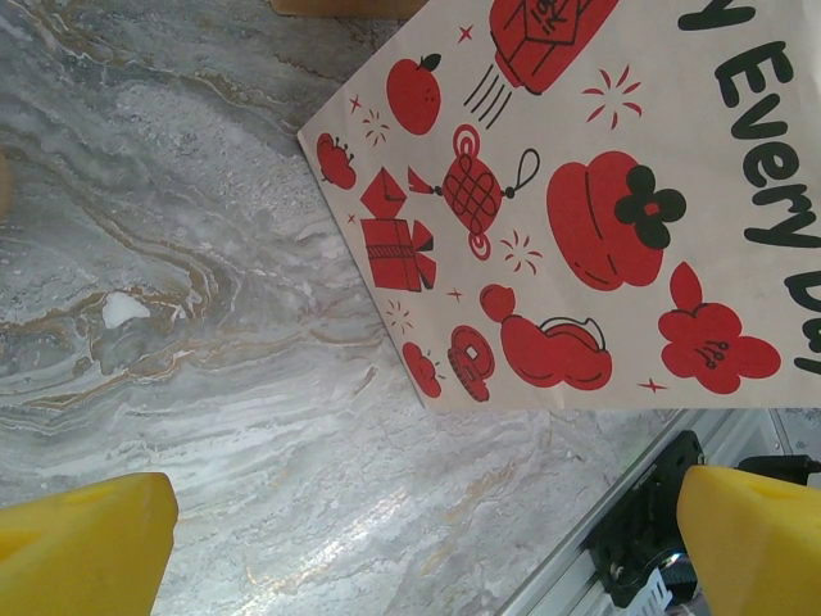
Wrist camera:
**Question:** am I lined up on the paper bag seen at <571, 186> to within 4.3 centimetres
Return JSON.
**Answer:** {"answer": false}

**Question:** How far in the gripper's pointing direction does the paper bag seen at <571, 186> lie beyond the fingertips? In centimetres, please. Return JSON.
**Answer:** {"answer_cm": 14.6}

